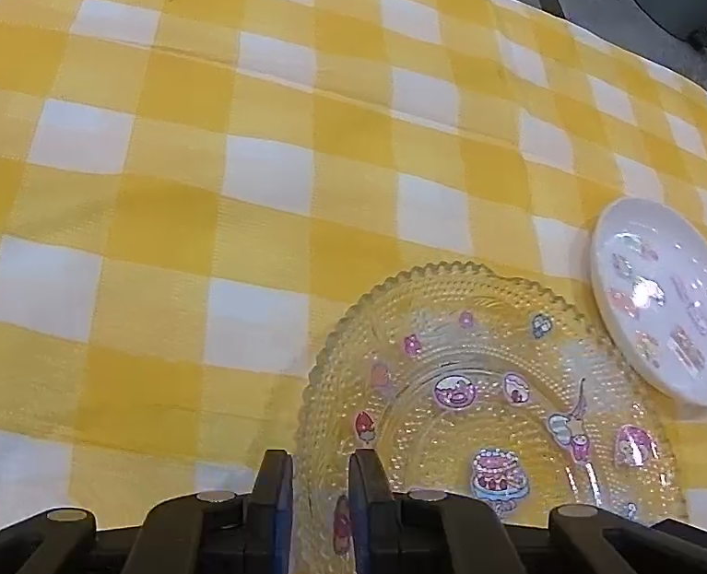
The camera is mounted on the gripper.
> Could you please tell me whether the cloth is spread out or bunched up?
The cloth is spread out.
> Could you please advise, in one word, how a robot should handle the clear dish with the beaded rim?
Gently
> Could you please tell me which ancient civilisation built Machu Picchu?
Machu Picchu was built by the Inca civilisation.
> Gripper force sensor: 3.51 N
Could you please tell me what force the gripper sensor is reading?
The gripper force sensor is reading 3.51 N.
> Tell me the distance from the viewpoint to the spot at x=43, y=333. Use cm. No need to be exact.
17
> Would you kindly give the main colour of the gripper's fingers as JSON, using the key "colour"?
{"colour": "black"}
